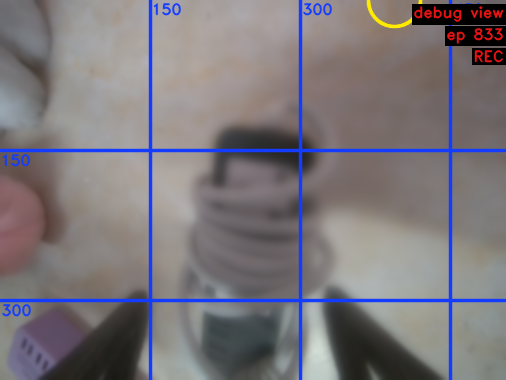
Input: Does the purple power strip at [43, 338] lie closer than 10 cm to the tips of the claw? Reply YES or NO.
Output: NO
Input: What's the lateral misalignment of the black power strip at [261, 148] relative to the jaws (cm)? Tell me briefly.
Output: Best guess: 1.1 cm to the right.
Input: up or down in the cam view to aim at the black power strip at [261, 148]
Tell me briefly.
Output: Up, in its own frame.
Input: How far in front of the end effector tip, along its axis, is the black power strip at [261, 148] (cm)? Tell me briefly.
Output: Roughly 3.2 cm ahead of the tips.
